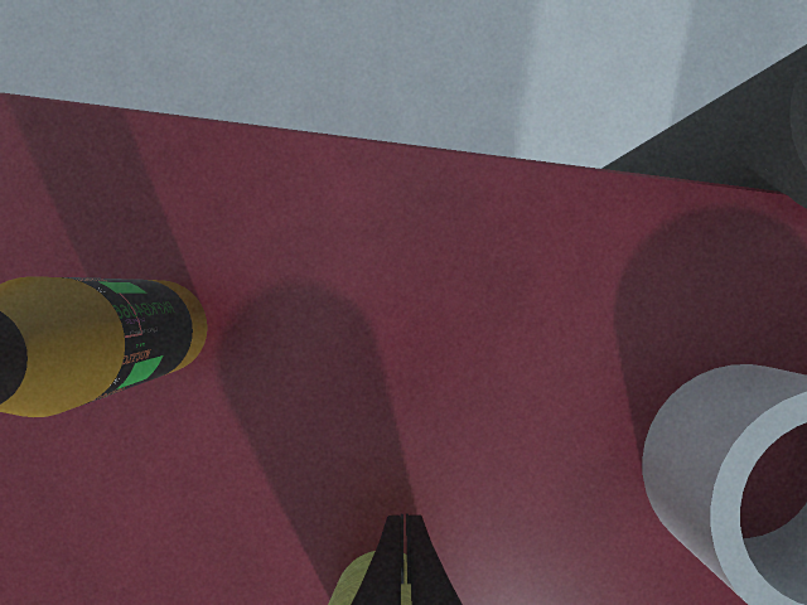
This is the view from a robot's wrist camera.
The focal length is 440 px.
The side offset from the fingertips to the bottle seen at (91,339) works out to 9.8 cm left.
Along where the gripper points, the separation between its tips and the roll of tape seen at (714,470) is 4.2 cm.
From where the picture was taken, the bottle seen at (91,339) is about 13.7 cm away.
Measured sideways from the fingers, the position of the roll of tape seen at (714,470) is 12.1 cm right.
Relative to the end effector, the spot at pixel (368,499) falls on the left.
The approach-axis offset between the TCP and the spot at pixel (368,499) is 8.8 cm.
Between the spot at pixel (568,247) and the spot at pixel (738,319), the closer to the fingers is the spot at pixel (568,247).
